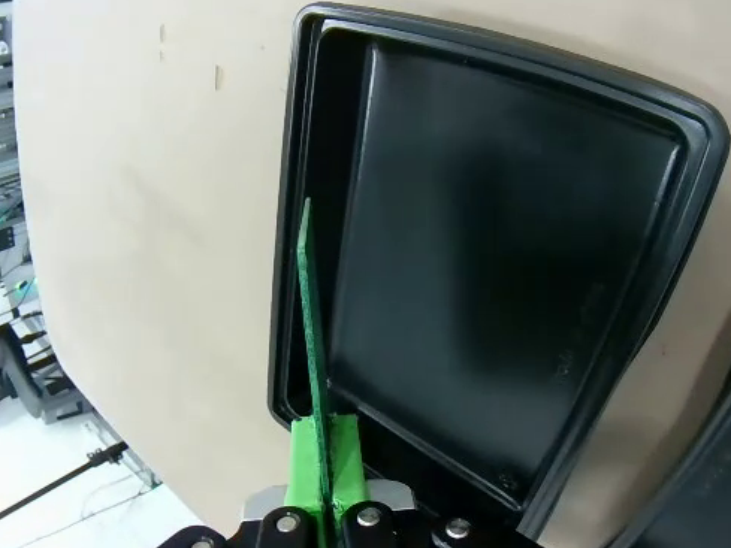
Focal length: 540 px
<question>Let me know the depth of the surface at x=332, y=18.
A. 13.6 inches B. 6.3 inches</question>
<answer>B</answer>
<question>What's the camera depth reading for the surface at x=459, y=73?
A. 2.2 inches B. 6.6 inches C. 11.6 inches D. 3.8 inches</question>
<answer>B</answer>
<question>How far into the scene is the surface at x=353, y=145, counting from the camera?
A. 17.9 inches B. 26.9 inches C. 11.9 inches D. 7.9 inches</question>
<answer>D</answer>
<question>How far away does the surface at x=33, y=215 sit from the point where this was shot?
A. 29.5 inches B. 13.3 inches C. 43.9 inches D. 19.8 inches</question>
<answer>D</answer>
